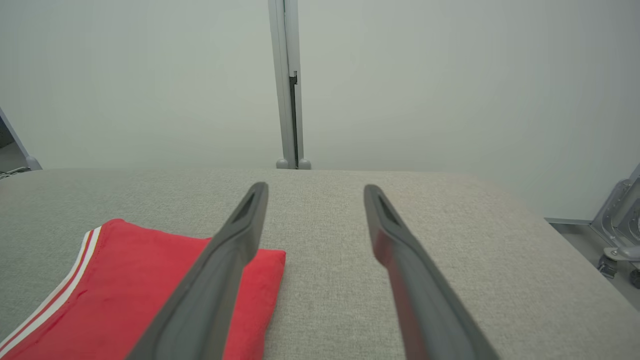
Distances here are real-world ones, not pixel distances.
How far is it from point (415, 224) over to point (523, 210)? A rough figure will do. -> 18 centimetres.
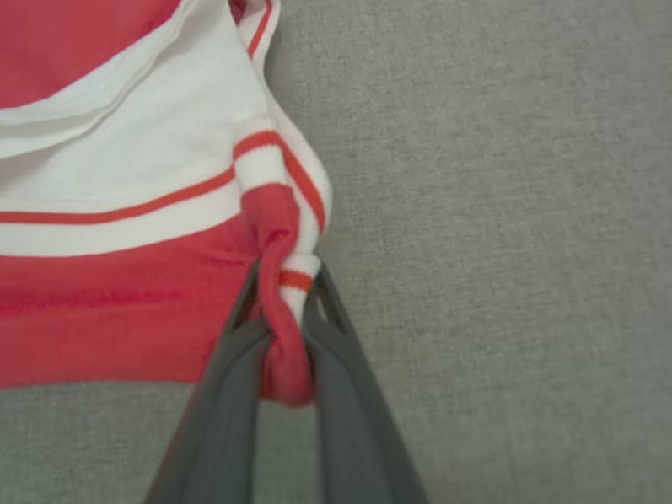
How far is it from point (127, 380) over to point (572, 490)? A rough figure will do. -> 14 centimetres.
